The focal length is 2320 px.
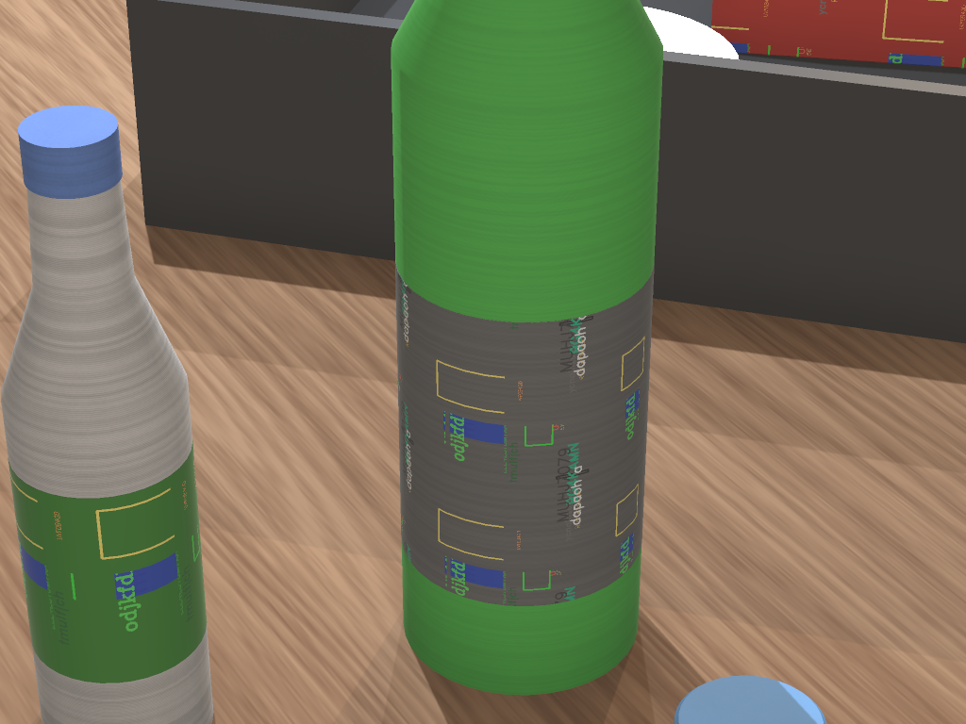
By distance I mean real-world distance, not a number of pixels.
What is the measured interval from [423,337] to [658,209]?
0.994 ft

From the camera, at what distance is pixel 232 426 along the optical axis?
0.983m

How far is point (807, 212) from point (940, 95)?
82 millimetres

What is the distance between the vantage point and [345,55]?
3.474 feet

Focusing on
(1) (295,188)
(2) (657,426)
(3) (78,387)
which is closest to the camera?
(3) (78,387)

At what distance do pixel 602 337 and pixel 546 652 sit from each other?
128 mm

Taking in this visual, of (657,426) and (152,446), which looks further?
(657,426)

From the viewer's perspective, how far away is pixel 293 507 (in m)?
0.932

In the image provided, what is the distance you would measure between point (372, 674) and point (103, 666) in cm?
11.2

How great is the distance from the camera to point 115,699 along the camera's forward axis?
0.778 metres

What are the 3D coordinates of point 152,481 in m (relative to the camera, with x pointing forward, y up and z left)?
(0.741, -0.038, 0.106)

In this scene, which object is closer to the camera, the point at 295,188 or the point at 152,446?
the point at 152,446

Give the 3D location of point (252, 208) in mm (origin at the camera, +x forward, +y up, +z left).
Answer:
(1116, 74, 111)

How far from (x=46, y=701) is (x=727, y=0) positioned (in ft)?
2.159

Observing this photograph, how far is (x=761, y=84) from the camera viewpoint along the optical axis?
100.7 centimetres

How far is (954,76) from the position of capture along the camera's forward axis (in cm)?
128.2

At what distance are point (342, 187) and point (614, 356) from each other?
352 millimetres

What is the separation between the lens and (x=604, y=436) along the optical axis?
0.785 m

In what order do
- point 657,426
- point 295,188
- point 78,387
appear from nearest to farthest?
point 78,387 → point 657,426 → point 295,188

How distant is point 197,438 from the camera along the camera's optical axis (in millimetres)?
975

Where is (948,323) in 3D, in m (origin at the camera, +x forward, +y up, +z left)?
(1.040, 0.017, -0.209)

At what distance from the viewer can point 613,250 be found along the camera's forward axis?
74.9cm
